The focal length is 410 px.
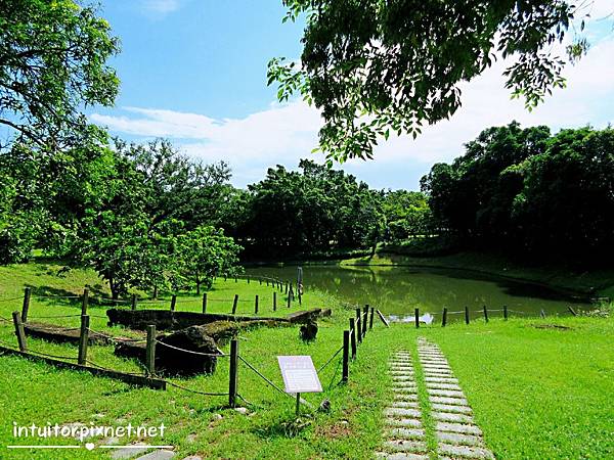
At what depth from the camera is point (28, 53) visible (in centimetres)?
1143

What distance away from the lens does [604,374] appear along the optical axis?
324 inches

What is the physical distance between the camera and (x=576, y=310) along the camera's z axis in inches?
864

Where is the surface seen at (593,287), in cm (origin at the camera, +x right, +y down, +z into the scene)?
(2009, 406, 2855)

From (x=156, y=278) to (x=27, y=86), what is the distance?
9.86 meters

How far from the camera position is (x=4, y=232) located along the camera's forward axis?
15680 millimetres

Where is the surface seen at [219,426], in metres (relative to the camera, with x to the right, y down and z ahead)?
(-1.13, 2.55, 5.27)

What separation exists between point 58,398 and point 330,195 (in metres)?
54.7

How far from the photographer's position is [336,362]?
351 inches

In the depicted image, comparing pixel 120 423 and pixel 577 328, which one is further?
pixel 577 328

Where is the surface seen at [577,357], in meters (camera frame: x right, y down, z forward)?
(6.56, 3.09, 9.86)

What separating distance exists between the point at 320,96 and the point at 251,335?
29.3ft

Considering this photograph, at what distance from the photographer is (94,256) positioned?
58.1 ft

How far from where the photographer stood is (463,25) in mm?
3354

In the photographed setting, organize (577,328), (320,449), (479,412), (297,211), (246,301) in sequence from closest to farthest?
1. (320,449)
2. (479,412)
3. (577,328)
4. (246,301)
5. (297,211)

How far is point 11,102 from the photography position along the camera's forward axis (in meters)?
11.9

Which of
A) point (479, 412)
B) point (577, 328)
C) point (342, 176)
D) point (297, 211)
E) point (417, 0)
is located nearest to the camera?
point (417, 0)

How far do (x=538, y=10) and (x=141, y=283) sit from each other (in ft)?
62.1

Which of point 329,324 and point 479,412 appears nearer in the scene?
point 479,412

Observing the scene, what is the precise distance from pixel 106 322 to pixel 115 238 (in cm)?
604

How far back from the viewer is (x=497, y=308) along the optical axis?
75.4 ft

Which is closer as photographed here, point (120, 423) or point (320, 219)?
point (120, 423)

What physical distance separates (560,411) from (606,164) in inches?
1125
